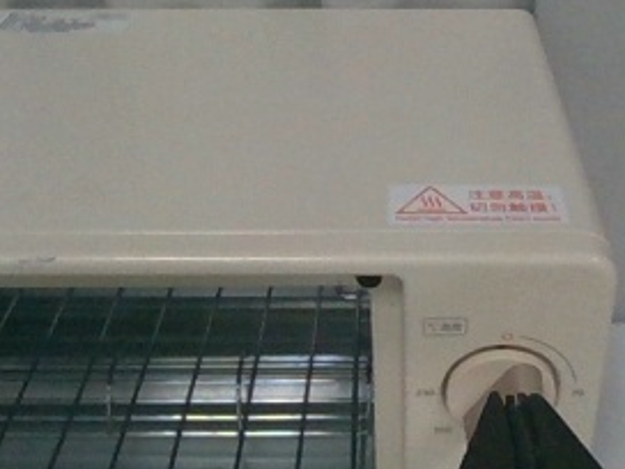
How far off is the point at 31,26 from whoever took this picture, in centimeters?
42.1 centimeters.

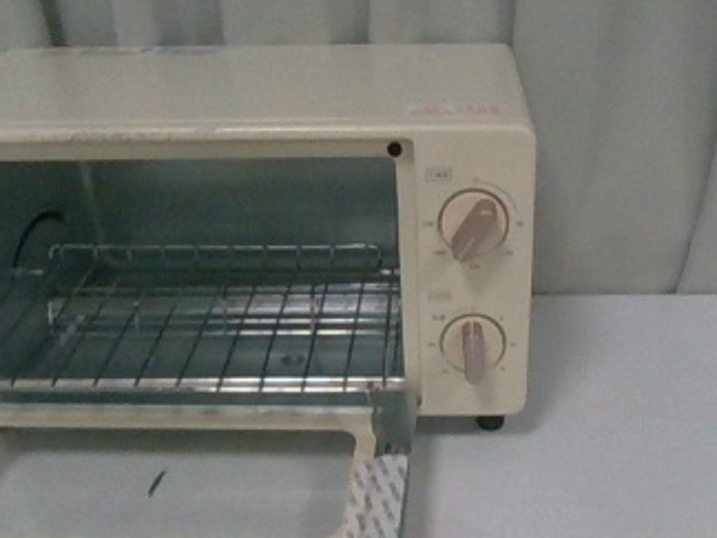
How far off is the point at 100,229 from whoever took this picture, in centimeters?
64.0 centimeters.

